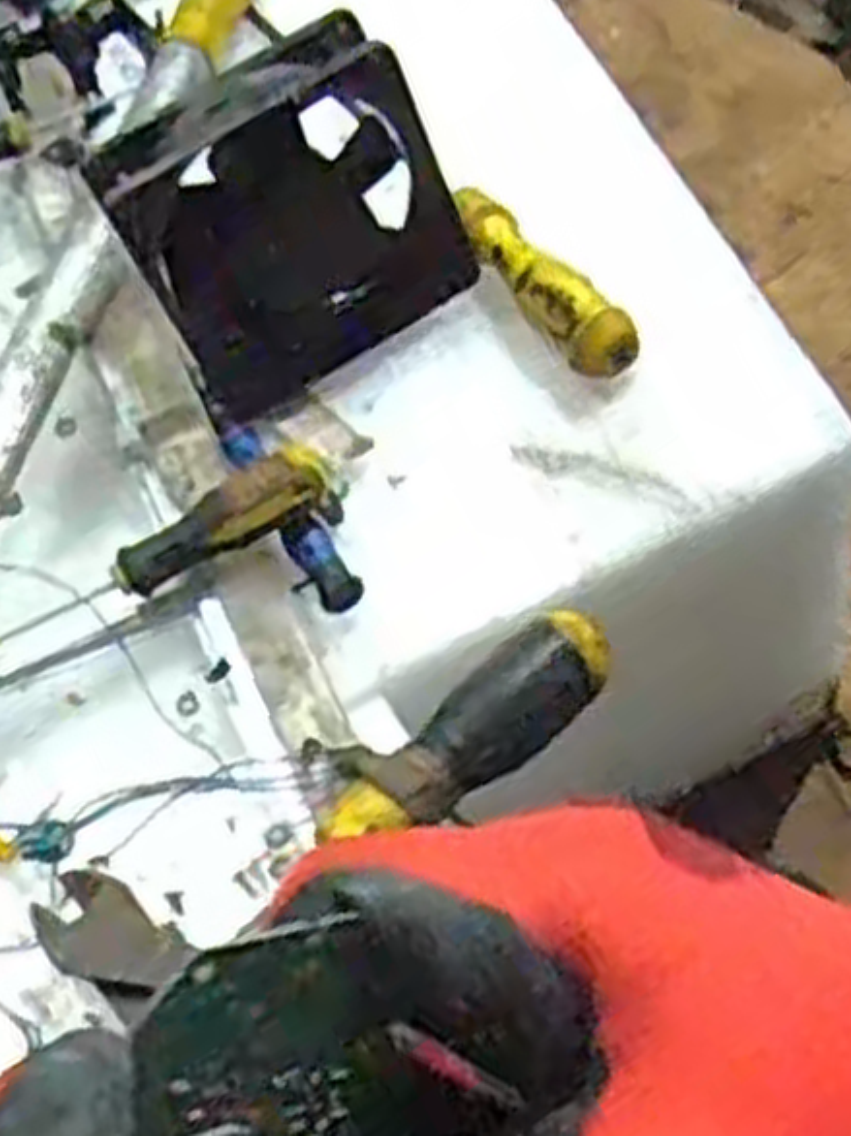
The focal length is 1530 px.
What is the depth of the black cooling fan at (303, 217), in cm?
58.6
